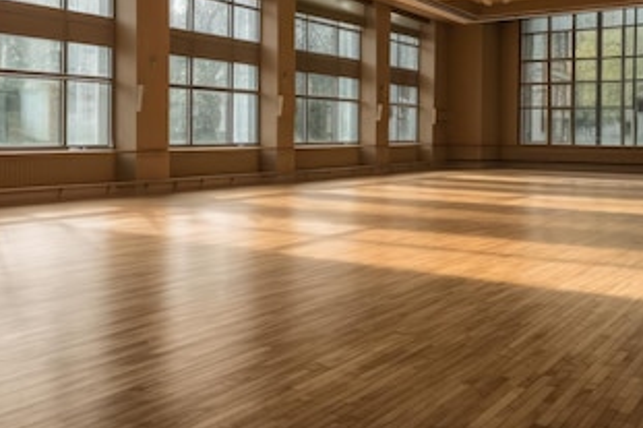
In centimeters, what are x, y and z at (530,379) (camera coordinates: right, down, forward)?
(111, 88, 450)

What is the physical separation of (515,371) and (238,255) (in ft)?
14.3

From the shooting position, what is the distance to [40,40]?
14.0 m

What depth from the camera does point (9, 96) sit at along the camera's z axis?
44.5 feet

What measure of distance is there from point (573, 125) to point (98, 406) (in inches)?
1051

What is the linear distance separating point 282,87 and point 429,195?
5.34 metres

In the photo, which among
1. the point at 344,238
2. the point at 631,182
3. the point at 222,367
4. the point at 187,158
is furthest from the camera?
the point at 631,182

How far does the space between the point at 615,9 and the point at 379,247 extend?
801 inches

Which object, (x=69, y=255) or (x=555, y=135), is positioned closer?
(x=69, y=255)

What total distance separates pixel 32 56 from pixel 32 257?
7.00 metres

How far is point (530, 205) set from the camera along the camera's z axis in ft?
48.3

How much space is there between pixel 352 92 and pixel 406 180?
4.39 meters

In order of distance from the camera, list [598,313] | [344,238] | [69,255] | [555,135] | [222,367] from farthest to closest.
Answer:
[555,135], [344,238], [69,255], [598,313], [222,367]

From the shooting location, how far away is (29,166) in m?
13.9

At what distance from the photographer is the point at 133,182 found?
51.3 ft

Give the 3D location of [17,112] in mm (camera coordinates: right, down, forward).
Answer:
(-5355, -1781, 13734)

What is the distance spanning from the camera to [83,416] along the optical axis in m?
3.72

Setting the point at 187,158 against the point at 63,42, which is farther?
the point at 187,158

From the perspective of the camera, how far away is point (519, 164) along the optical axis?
29.4m

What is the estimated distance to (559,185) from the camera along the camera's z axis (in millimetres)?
20367

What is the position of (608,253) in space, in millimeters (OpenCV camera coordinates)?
(3145, 411, 9150)

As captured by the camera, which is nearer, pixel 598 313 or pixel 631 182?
pixel 598 313

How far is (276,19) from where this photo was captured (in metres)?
19.5
